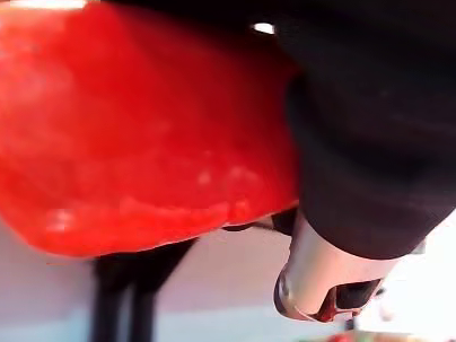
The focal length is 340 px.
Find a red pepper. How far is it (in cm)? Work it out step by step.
Location: (116, 129)
Endpoints: (116, 6), (116, 251)
Size in pixels = 251 - 6 = 245 px
Actual size ≈ 4.9 cm
Distance from the camera = focal length × actual size / size in pixels = 340 × 4.9 / 245 = 6.8 cm
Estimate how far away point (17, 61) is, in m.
0.060
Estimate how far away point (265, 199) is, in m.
0.085
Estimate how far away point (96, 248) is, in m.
0.066
